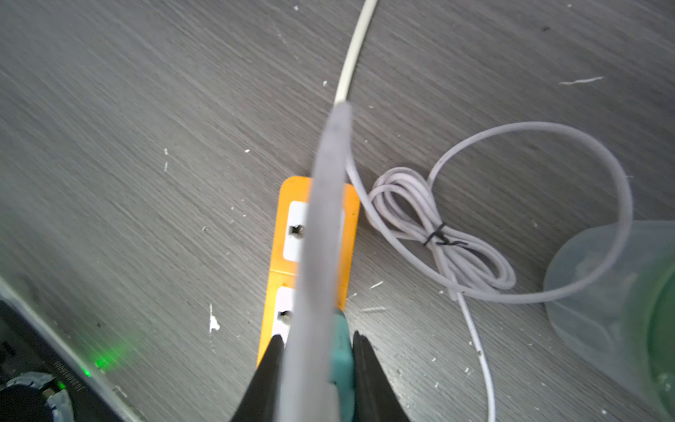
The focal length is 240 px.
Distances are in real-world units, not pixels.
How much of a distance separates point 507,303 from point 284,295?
143 millimetres

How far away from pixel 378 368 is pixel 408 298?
0.10 metres

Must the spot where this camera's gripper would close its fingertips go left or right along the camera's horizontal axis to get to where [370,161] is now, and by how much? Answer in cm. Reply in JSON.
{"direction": "right", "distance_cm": 3.1}

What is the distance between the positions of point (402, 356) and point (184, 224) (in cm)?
18.5

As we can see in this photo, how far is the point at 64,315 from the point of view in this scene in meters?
0.20

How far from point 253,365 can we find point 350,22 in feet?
0.80

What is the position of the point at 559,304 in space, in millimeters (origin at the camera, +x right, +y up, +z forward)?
(146, -53, 146)

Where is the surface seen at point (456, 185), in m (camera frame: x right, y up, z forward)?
(0.087, 0.017, 0.155)

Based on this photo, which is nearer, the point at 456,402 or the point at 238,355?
the point at 456,402

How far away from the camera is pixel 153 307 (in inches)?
7.54

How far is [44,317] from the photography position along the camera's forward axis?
8.21 inches

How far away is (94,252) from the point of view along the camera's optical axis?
19.9 centimetres

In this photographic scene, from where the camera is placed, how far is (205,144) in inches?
7.12

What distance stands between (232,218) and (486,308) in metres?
0.18

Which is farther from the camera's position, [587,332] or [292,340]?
[587,332]

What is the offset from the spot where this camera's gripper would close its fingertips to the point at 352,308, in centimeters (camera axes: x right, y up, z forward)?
(1.9, -1.2, 7.1)

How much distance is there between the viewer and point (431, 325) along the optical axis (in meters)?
0.16

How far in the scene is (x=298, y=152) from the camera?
0.17 metres

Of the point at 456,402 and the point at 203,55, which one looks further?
the point at 203,55

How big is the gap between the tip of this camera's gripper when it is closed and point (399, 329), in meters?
0.09

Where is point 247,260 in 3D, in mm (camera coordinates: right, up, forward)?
(-58, -33, 178)

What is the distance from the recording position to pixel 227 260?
181 mm

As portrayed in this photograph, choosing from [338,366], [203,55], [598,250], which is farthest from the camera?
[203,55]

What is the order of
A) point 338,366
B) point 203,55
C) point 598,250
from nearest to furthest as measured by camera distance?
point 338,366
point 598,250
point 203,55

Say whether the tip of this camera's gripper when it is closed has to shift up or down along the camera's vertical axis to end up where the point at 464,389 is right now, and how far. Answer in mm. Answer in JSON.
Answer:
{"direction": "down", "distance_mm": 58}

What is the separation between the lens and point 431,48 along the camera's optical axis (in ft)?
0.51

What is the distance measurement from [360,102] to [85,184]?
9.20 inches
